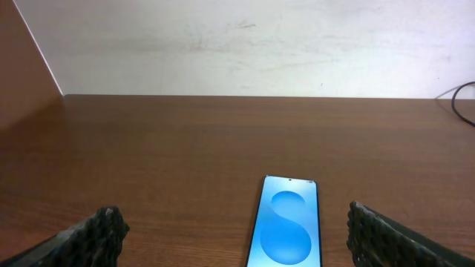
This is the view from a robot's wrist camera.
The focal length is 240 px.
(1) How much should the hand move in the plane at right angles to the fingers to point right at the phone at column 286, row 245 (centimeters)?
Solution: right by 5.2 cm, down by 14.6 cm
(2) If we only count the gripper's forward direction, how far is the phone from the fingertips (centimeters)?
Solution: roughly 10.5 cm
